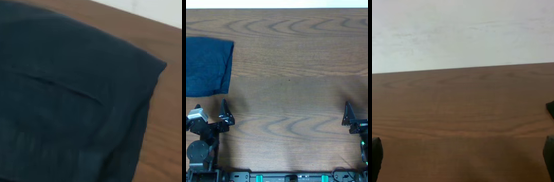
**Question:** depth of pixel 114,146
**Answer:** about 0.30m

**Question:** Figure out the depth difference between pixel 170,88 and the closer pixel 121,132
**Answer:** about 0.11m

**Question:** How far away does pixel 43,13 sit from the point where this was shot?
**Answer:** about 0.41m

**Question:** Who's farther from the camera here, pixel 146,13 or pixel 39,8?
**Answer:** pixel 146,13

**Question:** Please tell me the depth of pixel 21,112 as seen from the camera.
**Answer:** about 0.29m

